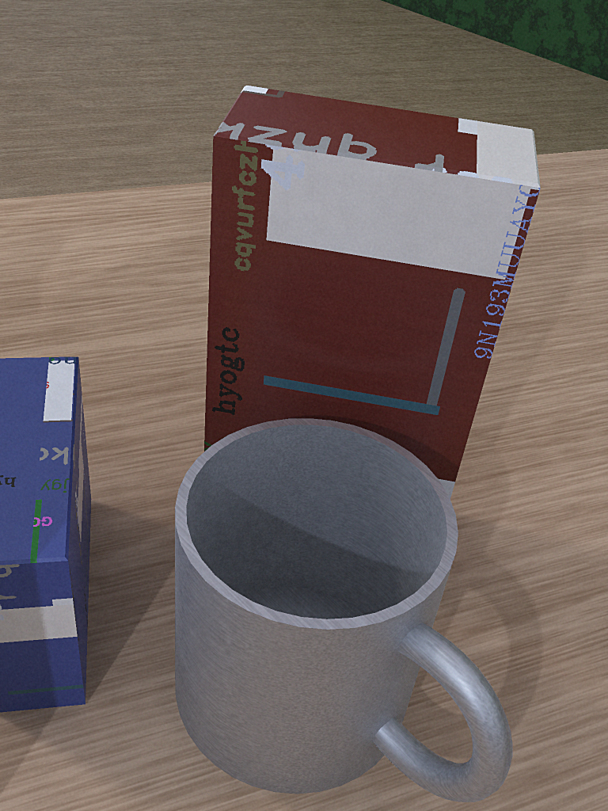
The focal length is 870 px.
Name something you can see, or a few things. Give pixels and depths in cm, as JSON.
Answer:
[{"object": "box", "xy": [361, 267], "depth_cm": 25.0}]

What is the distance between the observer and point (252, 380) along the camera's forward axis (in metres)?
0.28

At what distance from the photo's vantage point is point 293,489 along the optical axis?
0.28 meters

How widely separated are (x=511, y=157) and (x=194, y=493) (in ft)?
0.42

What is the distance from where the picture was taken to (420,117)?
0.26 meters

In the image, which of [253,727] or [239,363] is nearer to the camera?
[253,727]

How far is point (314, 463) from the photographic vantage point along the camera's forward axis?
0.908ft

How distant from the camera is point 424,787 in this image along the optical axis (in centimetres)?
24.5

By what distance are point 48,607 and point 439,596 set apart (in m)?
0.11

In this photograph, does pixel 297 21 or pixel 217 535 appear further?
pixel 297 21

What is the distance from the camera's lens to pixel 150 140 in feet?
7.46

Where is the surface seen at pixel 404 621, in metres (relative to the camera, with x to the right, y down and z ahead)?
(0.025, 0.054, 0.218)

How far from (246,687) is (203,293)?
0.28 meters

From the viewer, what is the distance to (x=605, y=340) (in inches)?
18.48

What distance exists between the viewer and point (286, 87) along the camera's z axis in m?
2.67

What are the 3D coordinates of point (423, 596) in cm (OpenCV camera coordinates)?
(3.0, 4.8, 21.9)

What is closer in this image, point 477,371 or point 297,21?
point 477,371

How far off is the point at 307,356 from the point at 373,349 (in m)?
0.02
